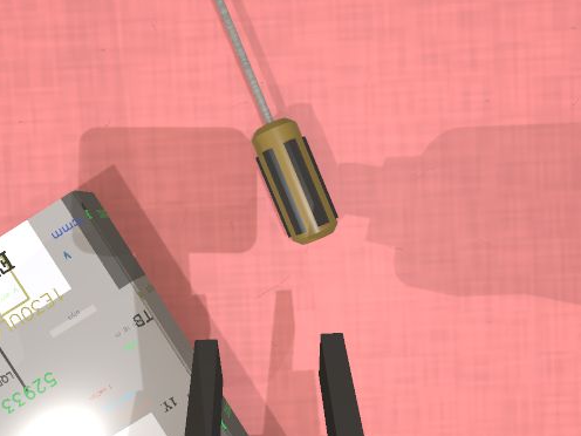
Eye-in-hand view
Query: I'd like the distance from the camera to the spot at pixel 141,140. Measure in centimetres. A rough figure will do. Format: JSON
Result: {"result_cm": 22}
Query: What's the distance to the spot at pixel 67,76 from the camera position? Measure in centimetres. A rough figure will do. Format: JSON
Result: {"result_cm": 22}
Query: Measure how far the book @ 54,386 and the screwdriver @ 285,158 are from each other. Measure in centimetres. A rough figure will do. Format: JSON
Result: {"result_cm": 13}
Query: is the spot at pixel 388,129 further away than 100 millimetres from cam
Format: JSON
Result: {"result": true}
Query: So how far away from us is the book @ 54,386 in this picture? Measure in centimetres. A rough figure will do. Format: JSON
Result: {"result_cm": 20}
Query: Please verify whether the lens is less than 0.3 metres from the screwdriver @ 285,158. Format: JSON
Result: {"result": true}
